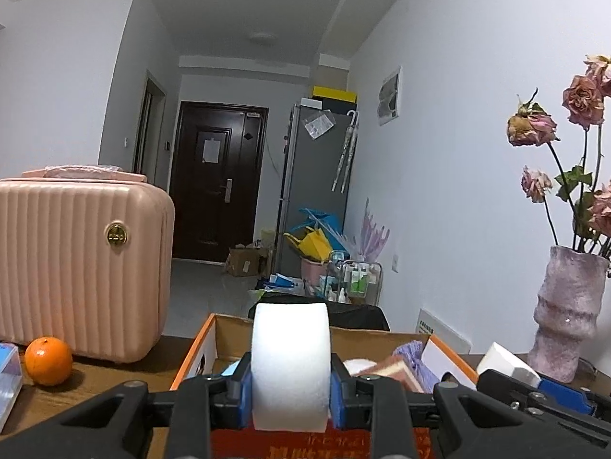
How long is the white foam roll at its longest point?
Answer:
0.051 metres.
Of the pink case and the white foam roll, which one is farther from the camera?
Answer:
The pink case.
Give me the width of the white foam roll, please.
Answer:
0.029 metres.
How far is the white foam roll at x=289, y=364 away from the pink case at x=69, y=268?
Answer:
0.373 metres.
